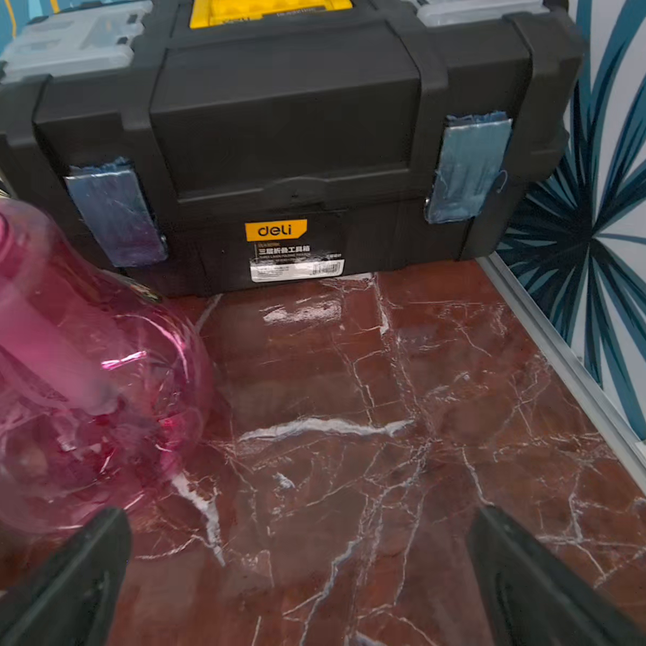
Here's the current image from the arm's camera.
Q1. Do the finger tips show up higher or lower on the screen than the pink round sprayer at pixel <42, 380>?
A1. The finger tips are lower in the picture.

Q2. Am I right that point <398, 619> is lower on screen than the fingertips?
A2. Yes.

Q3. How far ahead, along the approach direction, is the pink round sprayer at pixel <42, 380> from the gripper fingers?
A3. Around 0.074 m forward.

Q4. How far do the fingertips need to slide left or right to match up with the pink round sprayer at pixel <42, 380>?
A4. I'd say 0.119 m left.

